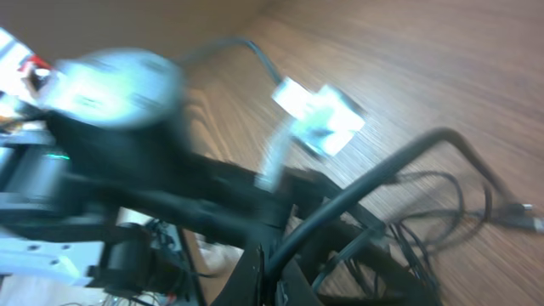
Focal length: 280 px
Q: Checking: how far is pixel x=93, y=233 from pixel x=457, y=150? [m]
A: around 0.397 m
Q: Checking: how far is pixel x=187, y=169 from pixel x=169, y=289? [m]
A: around 0.322 m
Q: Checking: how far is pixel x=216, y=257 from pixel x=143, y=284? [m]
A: around 0.115 m
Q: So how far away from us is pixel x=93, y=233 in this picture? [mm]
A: around 193 mm
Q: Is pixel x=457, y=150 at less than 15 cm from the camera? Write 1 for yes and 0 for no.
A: 0
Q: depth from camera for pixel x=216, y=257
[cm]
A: around 44.4 cm
